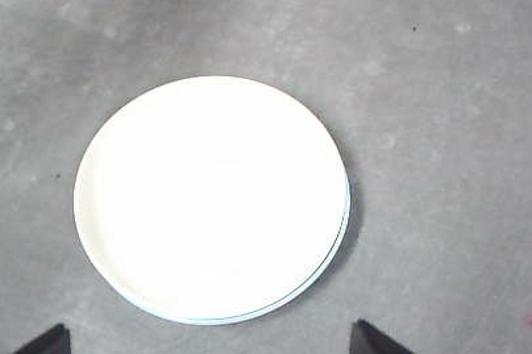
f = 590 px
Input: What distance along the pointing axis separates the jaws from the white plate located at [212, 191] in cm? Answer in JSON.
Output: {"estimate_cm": 34.1}
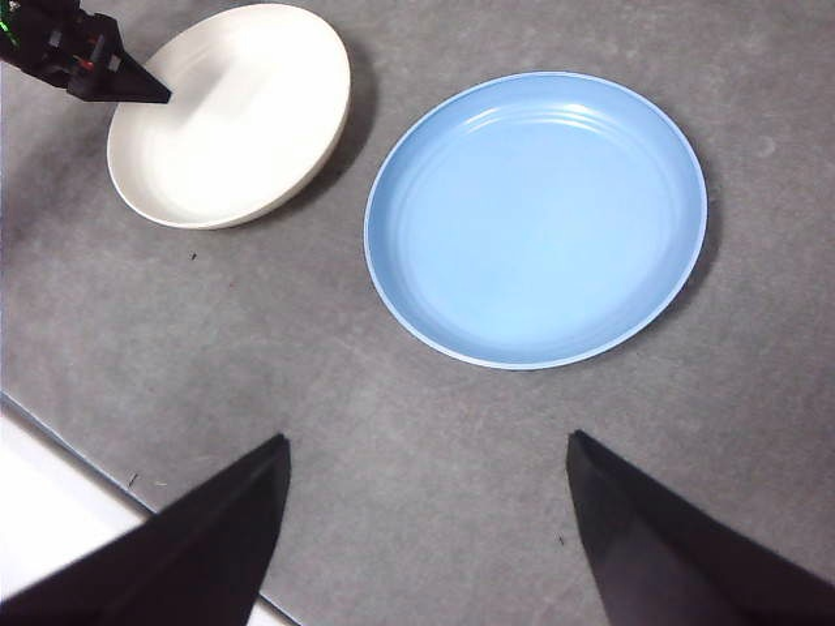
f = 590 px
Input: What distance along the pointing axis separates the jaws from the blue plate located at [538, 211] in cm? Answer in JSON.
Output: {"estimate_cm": 26.5}
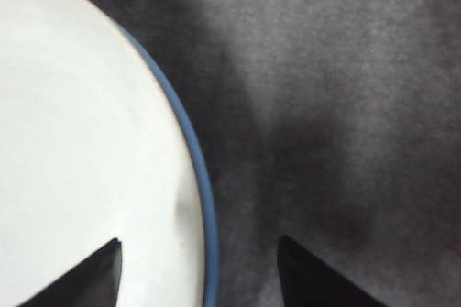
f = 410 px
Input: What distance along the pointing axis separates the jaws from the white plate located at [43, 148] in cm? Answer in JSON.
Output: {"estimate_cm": 5.7}
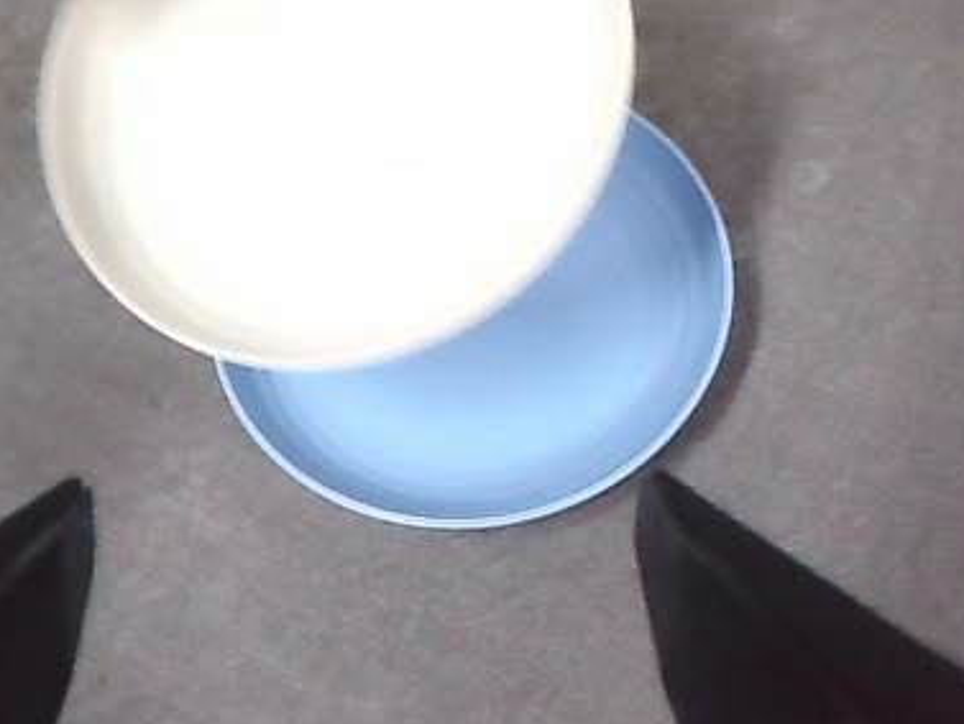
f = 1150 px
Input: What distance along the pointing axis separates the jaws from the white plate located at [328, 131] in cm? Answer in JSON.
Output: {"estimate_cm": 26.4}
